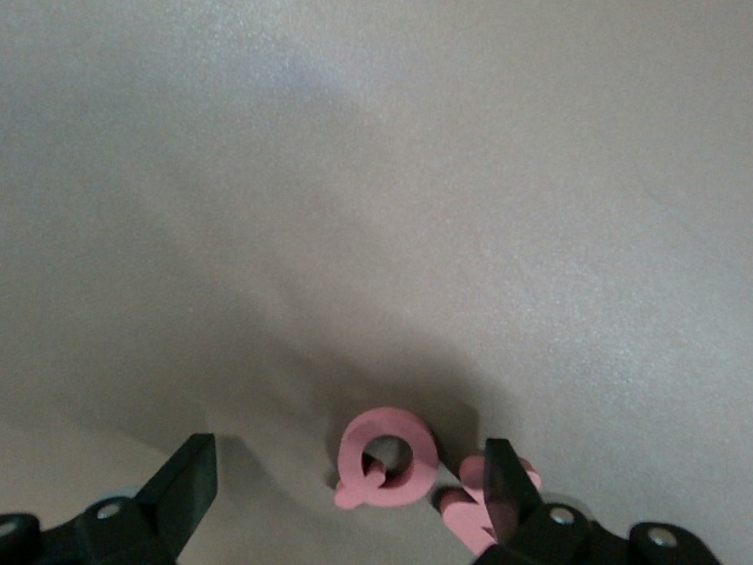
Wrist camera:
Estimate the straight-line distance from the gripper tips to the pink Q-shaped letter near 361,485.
Around 1.8 cm, I'd say.
